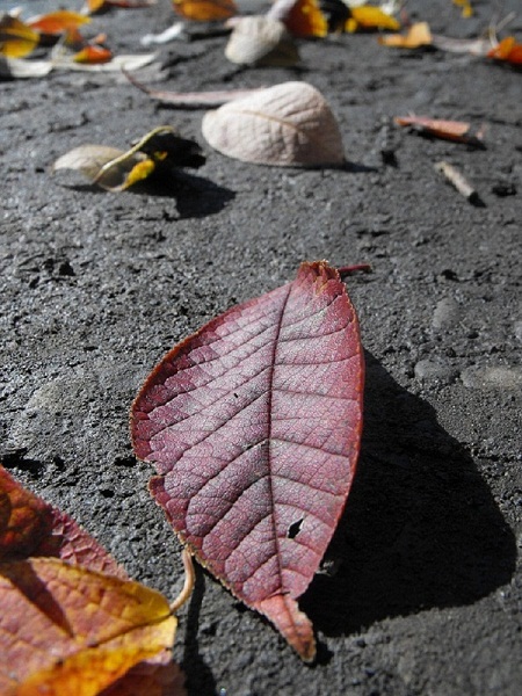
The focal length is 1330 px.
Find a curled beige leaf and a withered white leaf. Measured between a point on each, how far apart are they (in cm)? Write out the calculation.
Curled beige leaf: at (277, 128), depth ≈ 41.0 cm
Withered white leaf: at (132, 159), depth ≈ 40.6 cm
Gap across the image ≈ 4.5 cm
Depth gap = 41.0 - 40.6 = 0.4 cm
Total distance = √(gap across the image² + depth gap²) = √(4.5² + 0.4²) = 4.5 cm
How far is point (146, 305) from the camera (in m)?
0.347
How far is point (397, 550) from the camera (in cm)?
27.9
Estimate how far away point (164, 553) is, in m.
0.278
